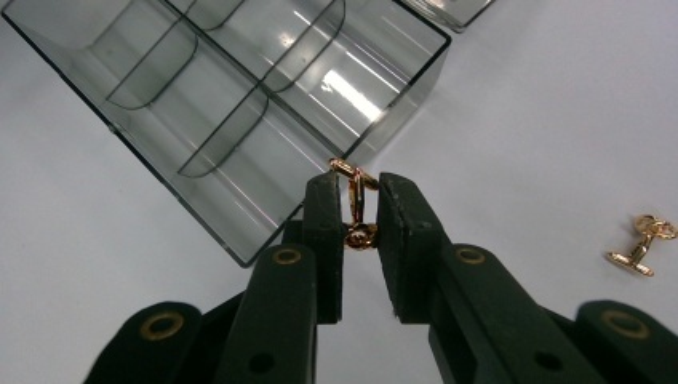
**Report the point-to-point distance between pixel (317, 77) and pixel (163, 124).
A) 5.3 centimeters
B) 27.0 centimeters
C) 9.2 centimeters
D) 15.7 centimeters**
C

**How far is pixel (247, 26) to pixel (53, 157)?
A) 29.9 centimeters
B) 14.2 centimeters
C) 20.6 centimeters**
B

**Say the depth of pixel (53, 157).
A) 20.9 centimeters
B) 44.4 centimeters
C) 94.1 centimeters
D) 199.5 centimeters**
A

**For this image, determine the depth of pixel (317, 77).
A) 59.9 centimeters
B) 33.5 centimeters
C) 18.7 centimeters**
C

**Pixel (163, 124) — depth?
A) 5.1 centimeters
B) 38.8 centimeters
C) 19.7 centimeters
D) 10.0 centimeters**
C

**Please report the distance between the lens and pixel (410, 136).
A) 4.7 centimeters
B) 2.4 centimeters
C) 9.1 centimeters
D) 17.8 centimeters**
D

**I want to know how far pixel (616, 39) is from the camera.
A) 16.9 centimeters
B) 53.8 centimeters
C) 96.0 centimeters
D) 30.1 centimeters**
A

**How far from the camera would you say pixel (247, 26) is?
A) 37.8 centimeters
B) 10.4 centimeters
C) 19.8 centimeters
D) 5.4 centimeters**
C

